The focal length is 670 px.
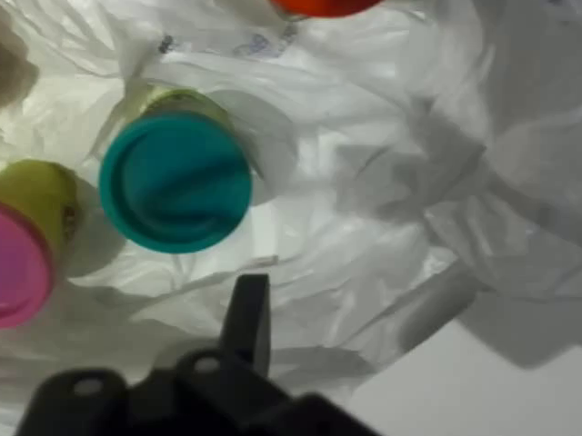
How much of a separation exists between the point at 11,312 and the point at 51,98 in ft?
0.273

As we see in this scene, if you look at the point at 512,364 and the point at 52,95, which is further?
the point at 512,364

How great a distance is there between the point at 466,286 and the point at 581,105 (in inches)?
3.02

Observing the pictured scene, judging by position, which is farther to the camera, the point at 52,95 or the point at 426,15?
the point at 52,95

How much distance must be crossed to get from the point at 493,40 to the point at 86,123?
0.159 m

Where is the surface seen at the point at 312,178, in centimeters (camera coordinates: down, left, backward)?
(-1.7, -0.9, -28.0)

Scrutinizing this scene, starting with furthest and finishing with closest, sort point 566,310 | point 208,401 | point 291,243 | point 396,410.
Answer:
point 396,410 → point 566,310 → point 291,243 → point 208,401

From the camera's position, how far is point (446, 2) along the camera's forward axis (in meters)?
0.236

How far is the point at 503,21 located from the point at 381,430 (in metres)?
0.213

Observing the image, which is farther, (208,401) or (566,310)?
(566,310)

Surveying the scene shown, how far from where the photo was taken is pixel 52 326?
0.284 meters

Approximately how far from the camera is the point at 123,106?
0.856 ft

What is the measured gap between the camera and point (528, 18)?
0.219m

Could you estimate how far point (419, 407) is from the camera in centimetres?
33.8

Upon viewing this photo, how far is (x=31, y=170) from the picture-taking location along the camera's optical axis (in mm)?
266

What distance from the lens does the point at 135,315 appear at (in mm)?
295

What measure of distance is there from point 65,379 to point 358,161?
0.614 ft

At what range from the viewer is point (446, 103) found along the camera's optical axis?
0.846ft

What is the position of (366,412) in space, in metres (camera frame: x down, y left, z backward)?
(0.099, -0.038, -0.339)

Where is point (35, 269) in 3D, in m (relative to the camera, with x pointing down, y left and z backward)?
(0.018, 0.090, -0.240)

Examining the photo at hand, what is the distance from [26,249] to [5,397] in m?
0.052

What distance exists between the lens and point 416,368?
1.079 ft

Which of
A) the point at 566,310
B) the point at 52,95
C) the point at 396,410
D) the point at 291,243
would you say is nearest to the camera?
the point at 52,95
